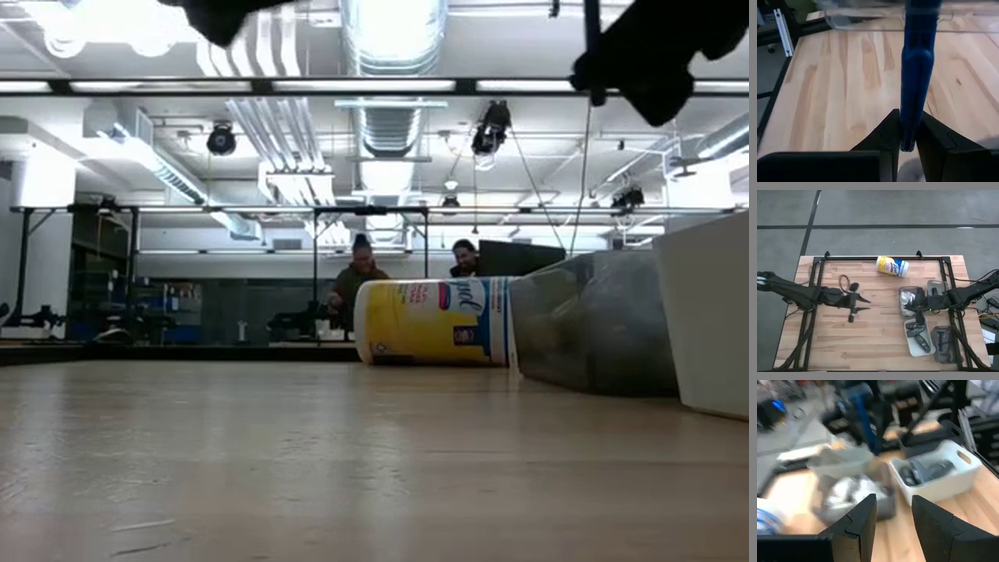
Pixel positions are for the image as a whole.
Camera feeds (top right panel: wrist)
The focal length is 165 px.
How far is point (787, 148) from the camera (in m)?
0.326
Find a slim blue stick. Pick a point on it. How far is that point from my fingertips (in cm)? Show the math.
Where the fingertips would meet: pixel (910, 118), depth ≈ 10.9 cm
Slim blue stick: pixel (915, 66), depth ≈ 6.1 cm
Ahead = object depth - fingertip depth = 6.1 - 10.9 = -4.8 cm
Right of the fingertips ≈ -0.3 cm
Down from the fingertips ≈ -2.7 cm
Total distance = √(ahead² + right² + down²) = √((-4.8)² + (-0.3)² + (-2.7)²) = 5.5 cm
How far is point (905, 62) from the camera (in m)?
0.061
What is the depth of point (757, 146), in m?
0.333
